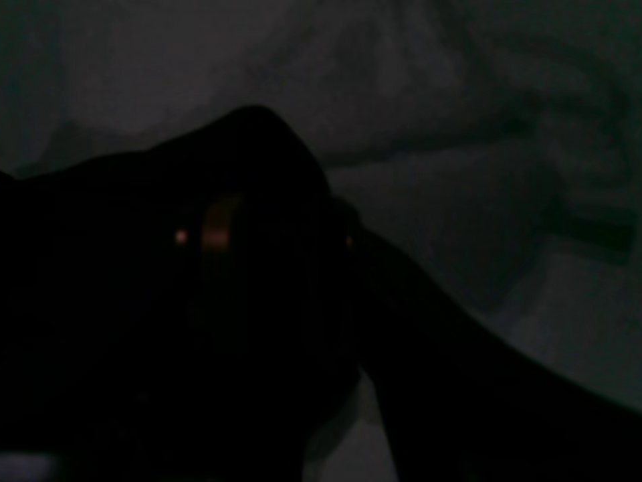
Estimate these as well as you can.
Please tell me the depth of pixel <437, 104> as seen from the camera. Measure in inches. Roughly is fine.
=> 5 inches
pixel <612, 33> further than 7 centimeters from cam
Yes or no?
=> Yes
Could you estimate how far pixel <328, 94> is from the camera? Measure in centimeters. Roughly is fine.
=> 15 centimeters
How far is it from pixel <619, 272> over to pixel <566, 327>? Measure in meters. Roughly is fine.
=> 0.02 meters
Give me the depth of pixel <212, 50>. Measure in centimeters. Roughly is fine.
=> 16 centimeters
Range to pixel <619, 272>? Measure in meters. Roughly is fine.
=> 0.12 meters
